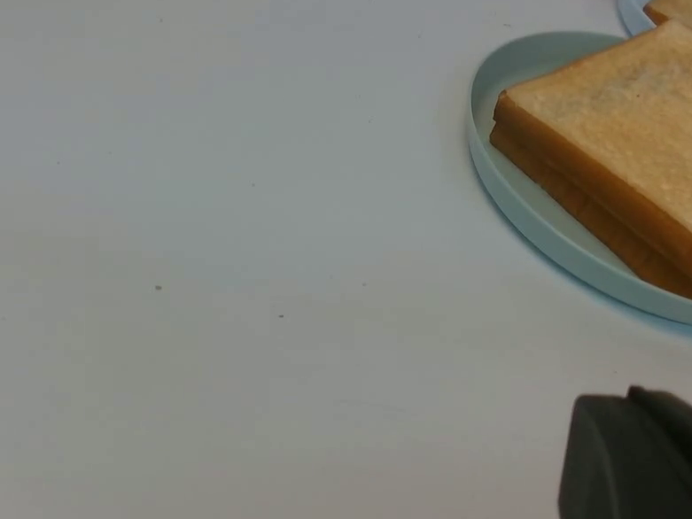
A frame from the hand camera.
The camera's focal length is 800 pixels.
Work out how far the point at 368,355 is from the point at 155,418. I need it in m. 0.075
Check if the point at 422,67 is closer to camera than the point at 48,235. Nope
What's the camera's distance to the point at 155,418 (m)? 0.234
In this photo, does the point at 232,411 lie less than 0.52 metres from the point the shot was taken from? Yep
